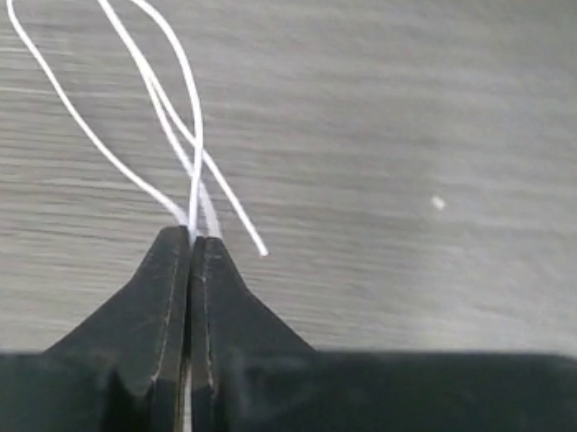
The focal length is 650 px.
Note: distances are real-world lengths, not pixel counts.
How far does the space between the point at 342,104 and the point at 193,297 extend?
15.6 cm

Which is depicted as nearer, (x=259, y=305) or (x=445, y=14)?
(x=259, y=305)

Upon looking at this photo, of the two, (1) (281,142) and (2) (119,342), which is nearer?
(2) (119,342)

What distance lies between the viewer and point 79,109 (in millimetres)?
243

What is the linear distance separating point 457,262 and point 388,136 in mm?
52

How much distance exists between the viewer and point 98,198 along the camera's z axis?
0.784ft

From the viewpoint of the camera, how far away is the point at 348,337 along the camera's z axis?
0.770 ft

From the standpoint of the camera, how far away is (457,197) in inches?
9.54

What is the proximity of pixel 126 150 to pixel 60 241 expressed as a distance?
0.140ft

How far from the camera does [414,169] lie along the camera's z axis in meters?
0.24

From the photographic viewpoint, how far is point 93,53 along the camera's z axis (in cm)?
24.6

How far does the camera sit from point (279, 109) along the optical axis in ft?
0.80

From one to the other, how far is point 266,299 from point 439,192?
74 millimetres

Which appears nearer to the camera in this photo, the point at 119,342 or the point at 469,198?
the point at 119,342

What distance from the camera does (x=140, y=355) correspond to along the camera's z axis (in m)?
0.08

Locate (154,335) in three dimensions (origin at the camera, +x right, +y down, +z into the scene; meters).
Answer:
(-0.018, 0.016, 0.086)

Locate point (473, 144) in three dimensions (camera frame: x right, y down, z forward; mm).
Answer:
(67, -27, 245)

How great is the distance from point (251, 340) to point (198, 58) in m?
0.18

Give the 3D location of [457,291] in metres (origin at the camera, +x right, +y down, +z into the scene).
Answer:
(0.058, 0.026, 0.238)

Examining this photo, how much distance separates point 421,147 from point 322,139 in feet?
0.12

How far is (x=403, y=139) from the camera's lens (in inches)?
9.63
